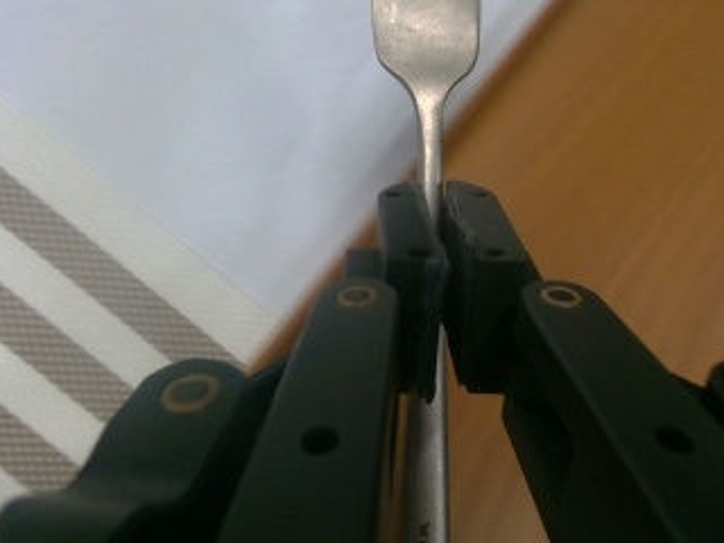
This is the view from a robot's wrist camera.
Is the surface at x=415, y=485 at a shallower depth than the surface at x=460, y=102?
Yes
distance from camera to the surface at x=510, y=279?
81 mm
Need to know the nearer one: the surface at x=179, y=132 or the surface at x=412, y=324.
The surface at x=412, y=324
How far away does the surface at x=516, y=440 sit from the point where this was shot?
81 mm
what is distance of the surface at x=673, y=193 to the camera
151 mm
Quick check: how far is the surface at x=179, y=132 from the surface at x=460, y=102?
83 mm
